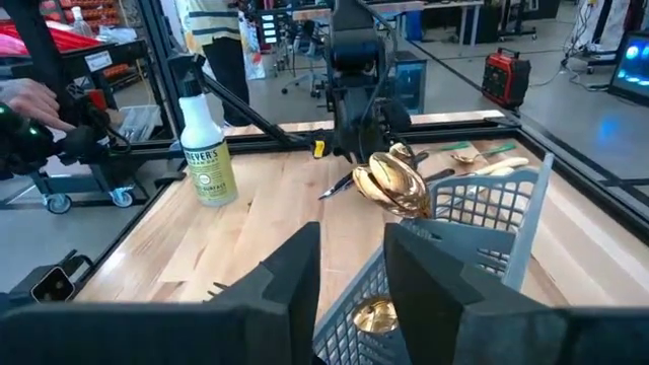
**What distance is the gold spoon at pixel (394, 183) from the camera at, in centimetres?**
29.0 centimetres.

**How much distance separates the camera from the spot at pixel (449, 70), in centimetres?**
405.7 centimetres.

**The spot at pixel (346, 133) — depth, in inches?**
18.4 inches.

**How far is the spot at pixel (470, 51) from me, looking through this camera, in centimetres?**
469.4 centimetres.

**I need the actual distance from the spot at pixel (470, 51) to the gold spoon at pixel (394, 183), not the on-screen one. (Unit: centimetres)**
519.5 centimetres.

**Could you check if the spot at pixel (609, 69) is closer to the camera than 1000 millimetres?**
Nope.

